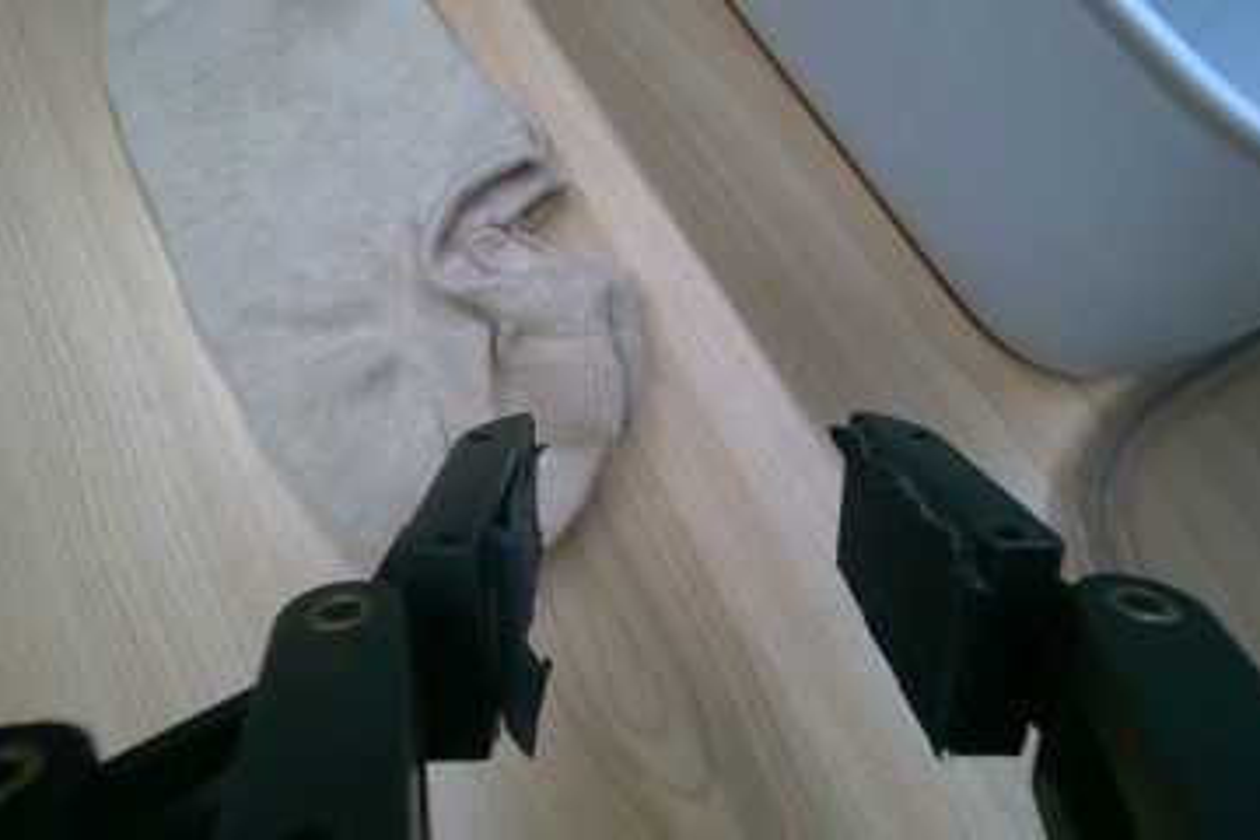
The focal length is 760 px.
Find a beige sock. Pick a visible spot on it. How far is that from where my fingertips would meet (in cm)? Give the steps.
Where the fingertips would meet: pixel (685, 464), depth ≈ 11.2 cm
Beige sock: pixel (351, 176), depth ≈ 18.3 cm
Ahead = object depth - fingertip depth = 18.3 - 11.2 = 7.1 cm
Right of the fingertips ≈ -7.5 cm
Down from the fingertips ≈ -6.5 cm
Straight-line distance = √(ahead² + right² + down²) = √(7.1² + (-7.5)² + (-6.5)²) = 12.2 cm
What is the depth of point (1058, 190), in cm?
12.6
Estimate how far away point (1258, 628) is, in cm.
15.4
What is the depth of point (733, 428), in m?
0.166
